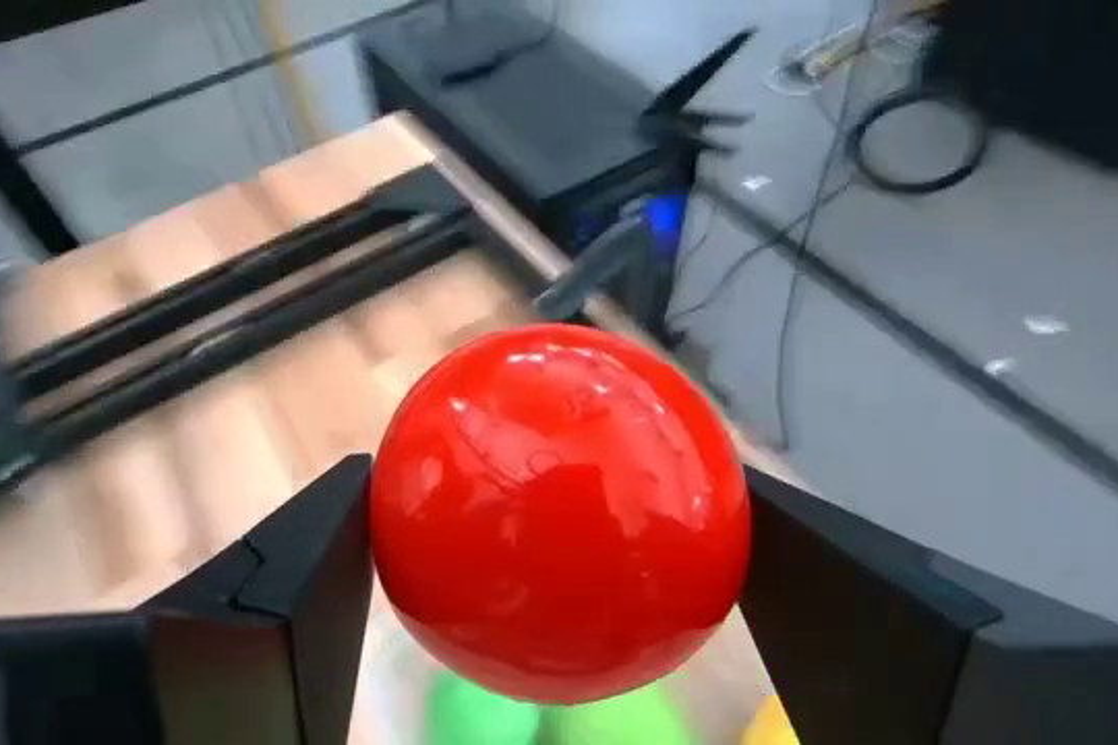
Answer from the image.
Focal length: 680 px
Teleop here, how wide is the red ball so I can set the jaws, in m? About 0.049 m
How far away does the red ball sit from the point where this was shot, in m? About 0.078 m
